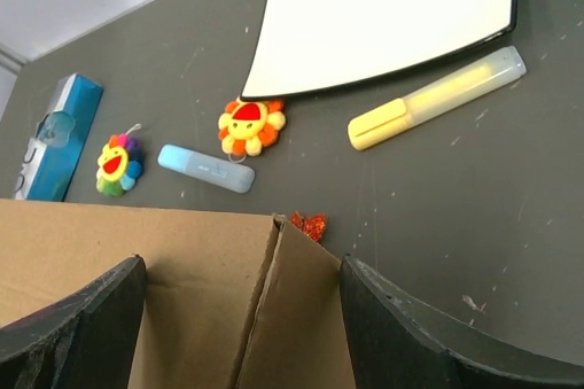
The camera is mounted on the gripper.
The breadth of the yellow marker is about 2.0 centimetres.
The distance from the camera to the yellow marker is 28.3 centimetres.
Relative to the camera, the box at pixel [241, 349] sits at a depth of 11.9 centimetres.
The yellow marker at pixel [489, 74] and the box at pixel [241, 349] sit about 25.4 centimetres from each other.
